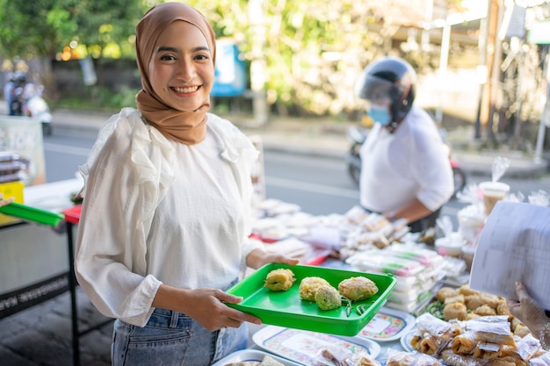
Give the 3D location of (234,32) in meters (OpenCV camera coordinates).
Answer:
(-1.07, -3.95, 12.15)

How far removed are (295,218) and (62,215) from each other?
141 centimetres

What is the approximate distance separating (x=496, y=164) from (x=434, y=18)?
165 inches

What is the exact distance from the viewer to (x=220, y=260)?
154 centimetres

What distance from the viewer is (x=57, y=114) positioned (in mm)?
16000

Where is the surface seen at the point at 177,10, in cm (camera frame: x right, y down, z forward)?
(-30, -54, 144)

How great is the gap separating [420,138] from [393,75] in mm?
426

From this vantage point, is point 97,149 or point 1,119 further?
point 1,119

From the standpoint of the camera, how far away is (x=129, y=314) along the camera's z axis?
132 cm

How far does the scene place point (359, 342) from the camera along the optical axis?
172 centimetres

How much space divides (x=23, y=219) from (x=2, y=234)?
332mm

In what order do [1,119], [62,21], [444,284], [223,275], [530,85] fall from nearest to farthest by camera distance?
[223,275] → [444,284] → [1,119] → [530,85] → [62,21]

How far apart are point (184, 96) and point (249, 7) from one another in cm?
1081

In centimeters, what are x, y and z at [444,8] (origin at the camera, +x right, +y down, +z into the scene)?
(217, -225, 594)

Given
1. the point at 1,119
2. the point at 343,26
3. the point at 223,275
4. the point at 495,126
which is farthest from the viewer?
the point at 343,26

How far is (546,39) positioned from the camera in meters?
3.04

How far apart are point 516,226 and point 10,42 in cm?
1650

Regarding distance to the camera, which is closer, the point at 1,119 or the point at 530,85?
the point at 1,119

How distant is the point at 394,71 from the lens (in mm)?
2867

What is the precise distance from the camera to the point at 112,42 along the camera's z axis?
14.7 metres

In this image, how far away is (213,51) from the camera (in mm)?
1616

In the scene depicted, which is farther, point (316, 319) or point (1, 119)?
point (1, 119)

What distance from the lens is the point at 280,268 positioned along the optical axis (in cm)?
168
